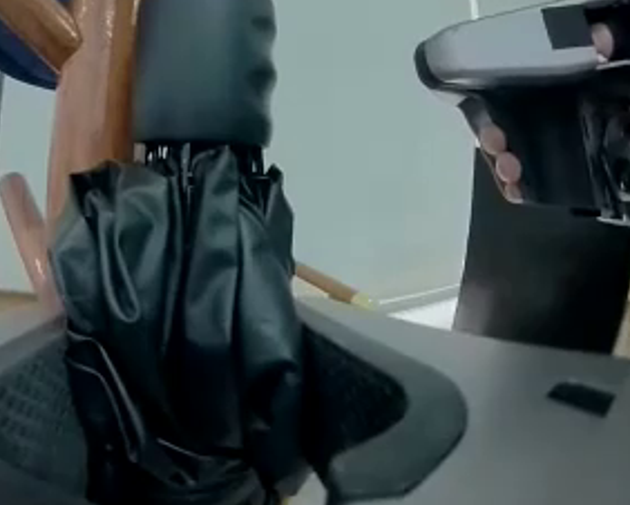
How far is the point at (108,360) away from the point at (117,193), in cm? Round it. 5 cm
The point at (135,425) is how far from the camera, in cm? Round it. 9 cm
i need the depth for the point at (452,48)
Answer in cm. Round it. 14 cm
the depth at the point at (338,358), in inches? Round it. 4 in
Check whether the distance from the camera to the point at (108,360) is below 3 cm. no
